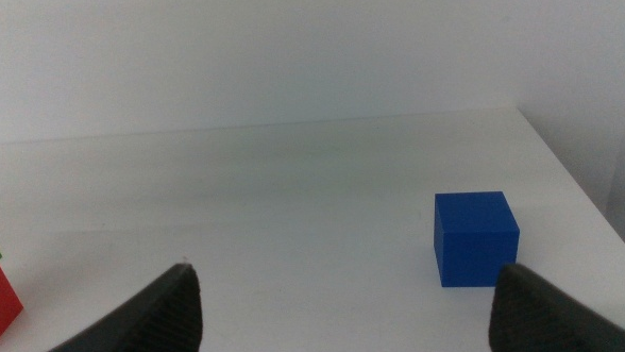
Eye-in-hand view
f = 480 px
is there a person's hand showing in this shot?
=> no, there's no hand in view.
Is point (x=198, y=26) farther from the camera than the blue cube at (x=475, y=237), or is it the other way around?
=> point (x=198, y=26)
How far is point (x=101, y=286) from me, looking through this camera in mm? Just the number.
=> 387
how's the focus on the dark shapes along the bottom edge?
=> blurry, out of focus
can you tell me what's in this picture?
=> a blue block sits on a pale, mostly empty surface, with part of something red at the left edge and two dark blurry gripper fingers at the bottom.
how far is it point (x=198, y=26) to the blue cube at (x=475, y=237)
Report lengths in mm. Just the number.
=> 427
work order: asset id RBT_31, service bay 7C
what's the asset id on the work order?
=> RBT_31
